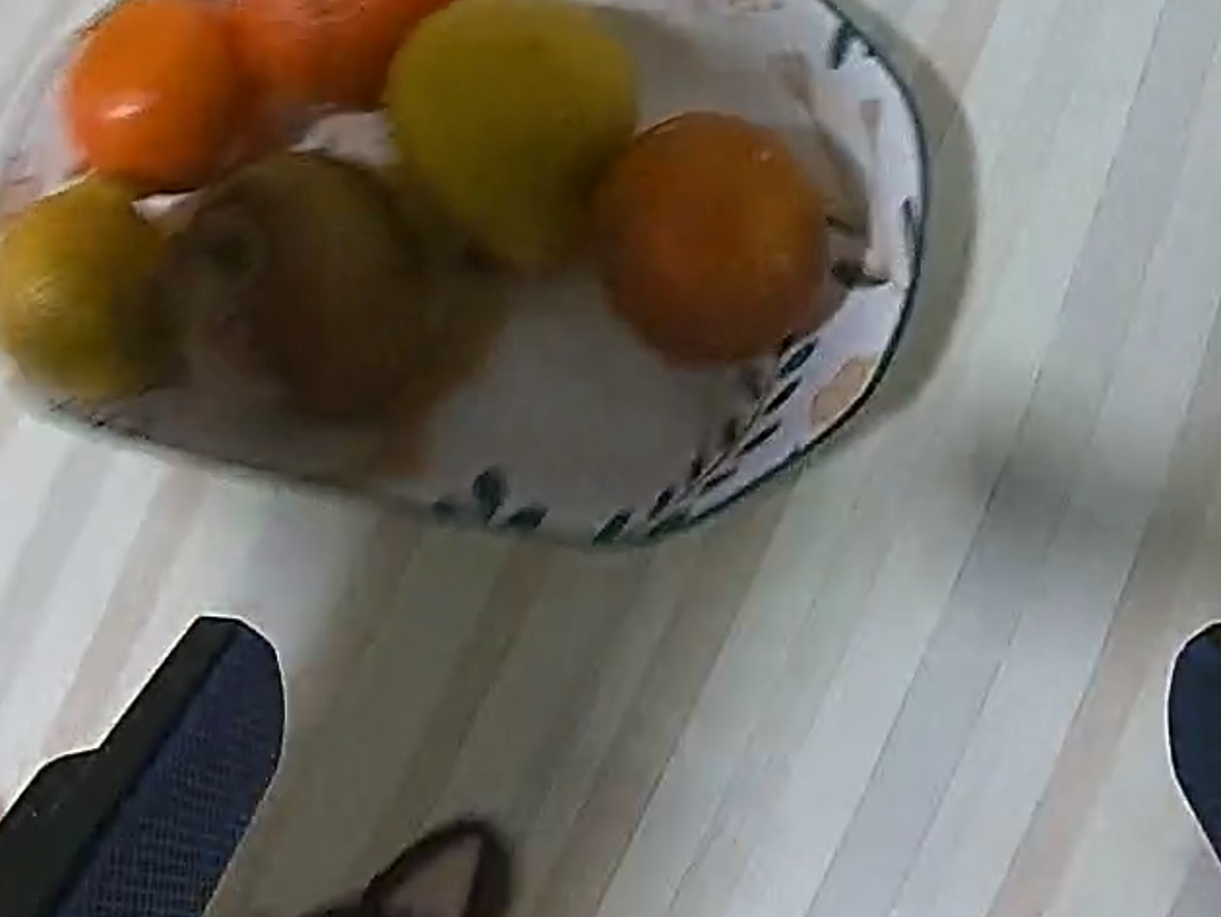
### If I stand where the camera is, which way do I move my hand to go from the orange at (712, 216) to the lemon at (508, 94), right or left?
left

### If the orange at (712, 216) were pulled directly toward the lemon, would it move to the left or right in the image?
left

